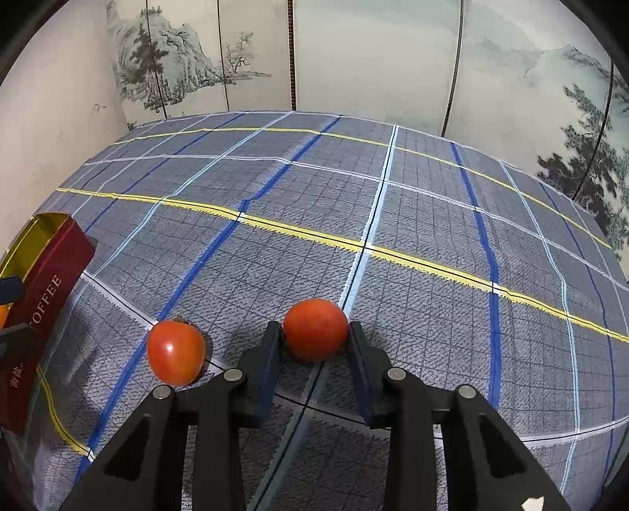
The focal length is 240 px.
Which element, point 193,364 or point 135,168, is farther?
point 135,168

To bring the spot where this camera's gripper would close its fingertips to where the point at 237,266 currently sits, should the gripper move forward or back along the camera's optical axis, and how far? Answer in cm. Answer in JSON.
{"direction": "forward", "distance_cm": 2.8}

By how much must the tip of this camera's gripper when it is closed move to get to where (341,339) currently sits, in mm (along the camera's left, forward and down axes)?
(-12, -24, -4)

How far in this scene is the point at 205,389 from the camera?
65mm

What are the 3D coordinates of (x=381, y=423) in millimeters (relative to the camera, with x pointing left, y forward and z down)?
(-22, 63, 50)

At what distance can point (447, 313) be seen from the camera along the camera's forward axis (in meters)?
0.132

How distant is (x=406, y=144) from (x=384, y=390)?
0.338 meters

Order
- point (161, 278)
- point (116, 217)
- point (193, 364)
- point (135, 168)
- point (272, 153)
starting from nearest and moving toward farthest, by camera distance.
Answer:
1. point (193, 364)
2. point (161, 278)
3. point (116, 217)
4. point (272, 153)
5. point (135, 168)

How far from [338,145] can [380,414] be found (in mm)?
303

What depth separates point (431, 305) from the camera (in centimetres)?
13.6

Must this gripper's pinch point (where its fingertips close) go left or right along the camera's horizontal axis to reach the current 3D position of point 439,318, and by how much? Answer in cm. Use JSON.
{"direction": "right", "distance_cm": 7.6}

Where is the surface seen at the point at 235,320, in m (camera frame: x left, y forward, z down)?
(0.044, 0.133, 0.031)

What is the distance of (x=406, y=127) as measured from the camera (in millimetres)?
360

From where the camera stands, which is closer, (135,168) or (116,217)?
(116,217)

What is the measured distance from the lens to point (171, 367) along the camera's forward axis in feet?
0.299

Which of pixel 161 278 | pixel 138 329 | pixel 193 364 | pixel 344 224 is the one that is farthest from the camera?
pixel 344 224

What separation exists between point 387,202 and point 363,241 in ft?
0.194

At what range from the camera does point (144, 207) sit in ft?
0.694

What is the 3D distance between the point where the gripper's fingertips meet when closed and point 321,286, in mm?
31

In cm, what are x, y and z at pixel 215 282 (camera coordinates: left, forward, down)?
(6.4, 15.0, 1.0)

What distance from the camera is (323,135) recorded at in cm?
31.2

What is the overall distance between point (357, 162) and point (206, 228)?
0.589 ft

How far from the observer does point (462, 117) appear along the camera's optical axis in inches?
19.96

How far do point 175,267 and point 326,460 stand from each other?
0.157 meters

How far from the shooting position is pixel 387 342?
0.404 ft

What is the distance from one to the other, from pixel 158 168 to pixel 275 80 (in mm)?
650

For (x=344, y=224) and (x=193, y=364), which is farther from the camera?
(x=344, y=224)
